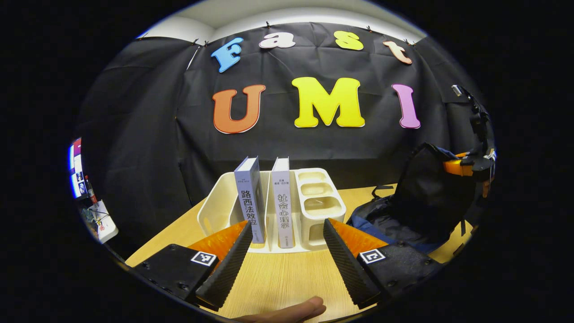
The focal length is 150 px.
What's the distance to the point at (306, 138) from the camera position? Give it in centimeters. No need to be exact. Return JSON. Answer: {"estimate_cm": 65}
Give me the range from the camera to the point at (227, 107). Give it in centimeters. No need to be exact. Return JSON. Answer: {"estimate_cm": 65}
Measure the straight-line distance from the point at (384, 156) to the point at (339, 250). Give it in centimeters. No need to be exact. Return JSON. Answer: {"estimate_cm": 70}
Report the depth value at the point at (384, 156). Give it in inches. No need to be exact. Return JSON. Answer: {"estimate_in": 24}
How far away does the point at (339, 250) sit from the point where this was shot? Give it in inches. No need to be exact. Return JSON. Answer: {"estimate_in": 3}
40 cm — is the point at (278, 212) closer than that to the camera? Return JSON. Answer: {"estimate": true}
